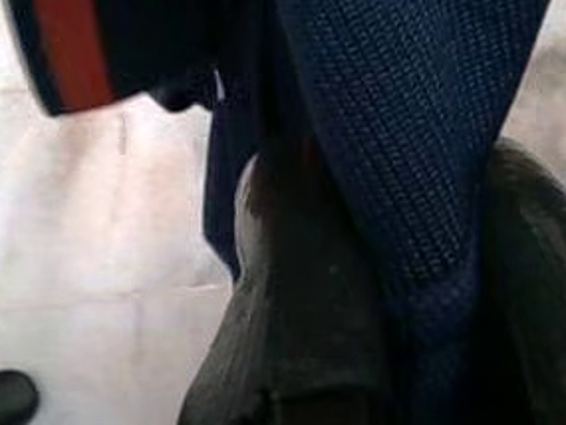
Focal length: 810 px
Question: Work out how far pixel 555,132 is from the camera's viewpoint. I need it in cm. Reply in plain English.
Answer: The distance between the lens and pixel 555,132 is 99.1 centimeters.

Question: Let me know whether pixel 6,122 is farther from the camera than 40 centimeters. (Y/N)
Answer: Y

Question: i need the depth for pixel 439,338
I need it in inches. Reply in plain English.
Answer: Pixel 439,338 is at a depth of 2.5 inches.

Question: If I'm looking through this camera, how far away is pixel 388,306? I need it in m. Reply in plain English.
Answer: The range from the camera to pixel 388,306 is 0.065 meters.

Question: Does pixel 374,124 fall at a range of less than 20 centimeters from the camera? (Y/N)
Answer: Y

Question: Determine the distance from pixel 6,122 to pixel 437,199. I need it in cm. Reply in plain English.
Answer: From pixel 6,122 to pixel 437,199 it is 92.5 centimeters.

